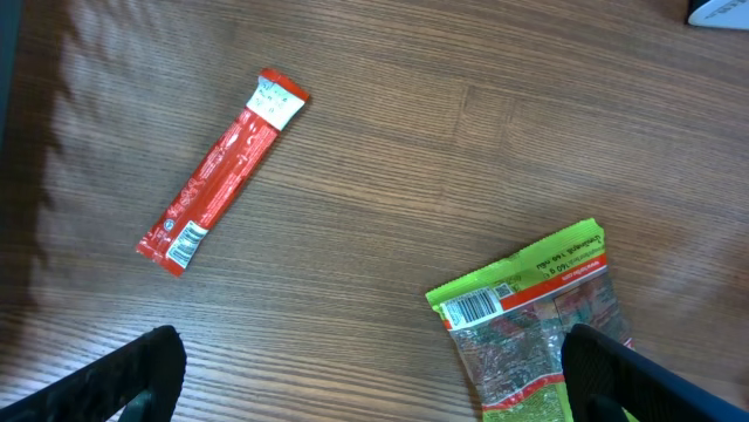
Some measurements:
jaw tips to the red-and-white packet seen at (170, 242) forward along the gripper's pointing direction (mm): 147
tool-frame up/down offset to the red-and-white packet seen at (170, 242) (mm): down by 57
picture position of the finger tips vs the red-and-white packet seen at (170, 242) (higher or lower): lower
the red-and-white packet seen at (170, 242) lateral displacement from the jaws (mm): left by 137
